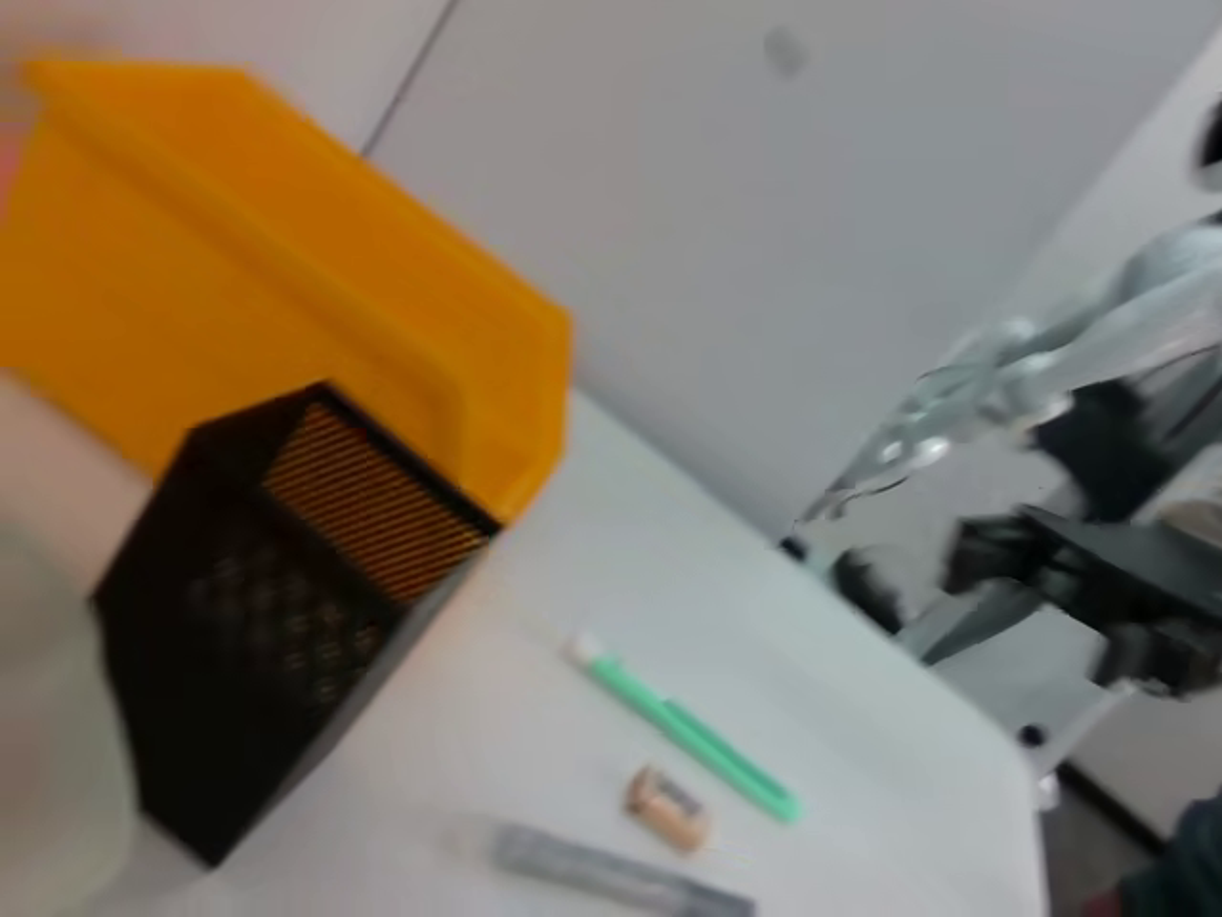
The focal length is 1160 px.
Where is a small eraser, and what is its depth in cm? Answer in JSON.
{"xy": [659, 803], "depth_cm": 45.9}
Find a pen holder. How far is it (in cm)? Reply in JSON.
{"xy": [294, 553], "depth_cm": 29.1}
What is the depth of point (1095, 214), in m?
2.271
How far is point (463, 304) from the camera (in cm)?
51.1
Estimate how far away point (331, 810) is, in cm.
37.1
